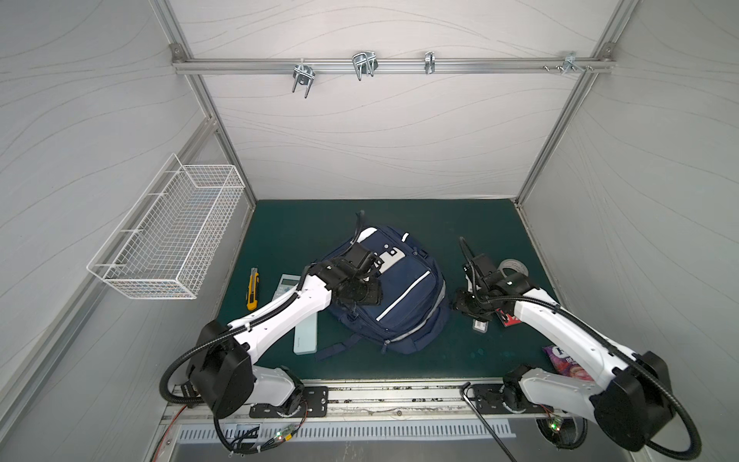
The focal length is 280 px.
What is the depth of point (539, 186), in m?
1.175
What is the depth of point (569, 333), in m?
0.476
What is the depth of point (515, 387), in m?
0.665
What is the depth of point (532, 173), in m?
1.148
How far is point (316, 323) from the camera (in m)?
0.880
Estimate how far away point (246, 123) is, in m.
0.980
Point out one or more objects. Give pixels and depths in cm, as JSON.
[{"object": "white wire basket", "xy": [193, 206], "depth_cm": 78.0}, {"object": "green mat", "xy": [269, 222], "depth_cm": 120.2}, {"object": "mint green pencil case", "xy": [306, 338], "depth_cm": 83.9}]
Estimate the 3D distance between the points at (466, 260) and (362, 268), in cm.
24.6
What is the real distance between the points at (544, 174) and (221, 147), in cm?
124.9
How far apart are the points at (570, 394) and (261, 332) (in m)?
0.568
